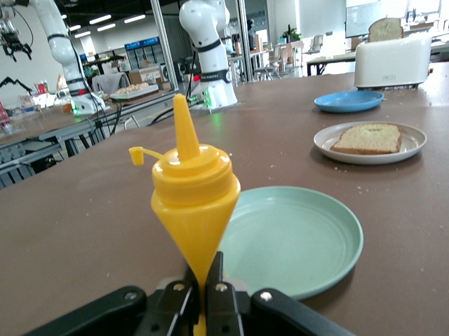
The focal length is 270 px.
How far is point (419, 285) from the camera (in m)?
0.250
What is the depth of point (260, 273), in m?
0.284
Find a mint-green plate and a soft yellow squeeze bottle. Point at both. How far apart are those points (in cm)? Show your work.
Mint-green plate: pixel (292, 241), depth: about 32.6 cm
Soft yellow squeeze bottle: pixel (197, 187), depth: about 11.4 cm
Difference across the image: about 12.1 cm
Depth difference = 32.6 - 11.4 = 21.2 cm
Distance = sqrt(difference across the image^2 + depth difference^2) = sqrt(12.1^2 + 21.2^2) = 24.4 cm
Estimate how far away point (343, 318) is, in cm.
23.2
